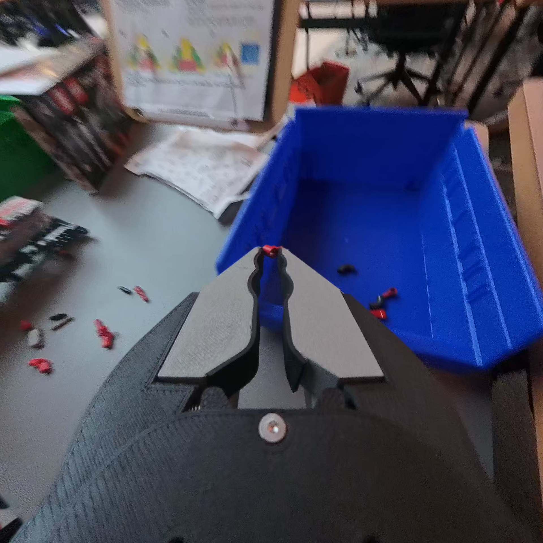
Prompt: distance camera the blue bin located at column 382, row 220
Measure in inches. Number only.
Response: 12.5

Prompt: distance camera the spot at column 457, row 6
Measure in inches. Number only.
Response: 42.5

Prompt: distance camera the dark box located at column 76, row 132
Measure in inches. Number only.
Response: 15.0

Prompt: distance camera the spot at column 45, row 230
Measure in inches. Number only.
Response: 12.9

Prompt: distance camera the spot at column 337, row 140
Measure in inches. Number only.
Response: 13.1

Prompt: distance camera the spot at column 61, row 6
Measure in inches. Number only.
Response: 91.3

